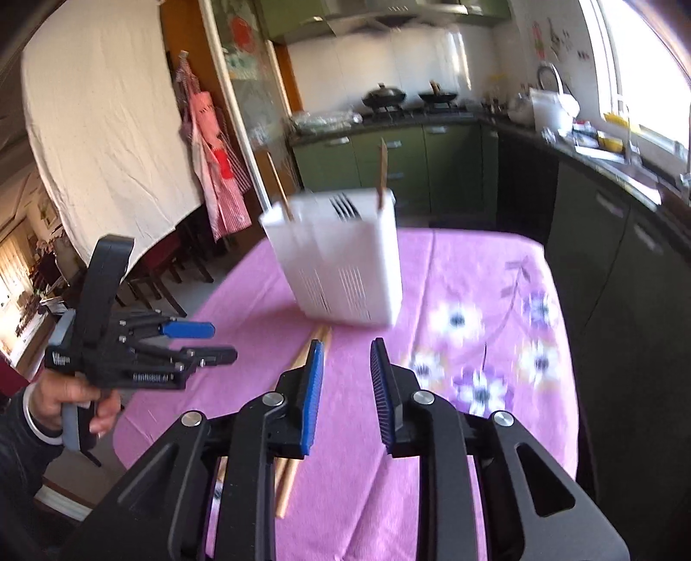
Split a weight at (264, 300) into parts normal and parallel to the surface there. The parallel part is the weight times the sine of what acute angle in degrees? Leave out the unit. 0
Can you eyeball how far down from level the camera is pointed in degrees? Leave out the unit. 38
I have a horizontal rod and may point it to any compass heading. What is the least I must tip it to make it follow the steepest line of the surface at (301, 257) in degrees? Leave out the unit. 88
